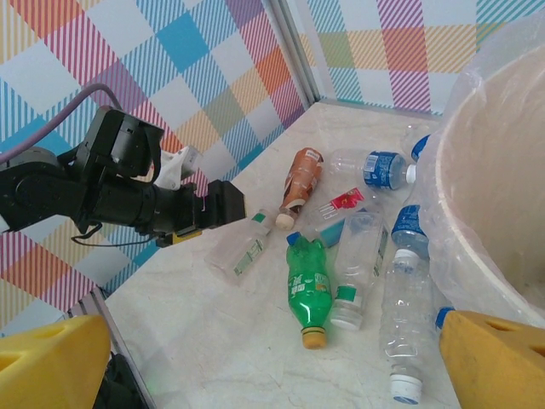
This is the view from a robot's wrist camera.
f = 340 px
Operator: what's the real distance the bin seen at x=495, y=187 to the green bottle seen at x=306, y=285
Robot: around 25.9 centimetres
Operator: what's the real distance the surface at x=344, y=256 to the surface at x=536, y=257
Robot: around 21.6 centimetres
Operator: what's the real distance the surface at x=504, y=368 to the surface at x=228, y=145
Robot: around 80.9 centimetres
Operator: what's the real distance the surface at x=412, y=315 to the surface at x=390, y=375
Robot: around 7.1 centimetres
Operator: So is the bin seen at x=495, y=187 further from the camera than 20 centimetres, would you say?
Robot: yes
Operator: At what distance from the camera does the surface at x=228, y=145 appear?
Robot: around 84.3 centimetres
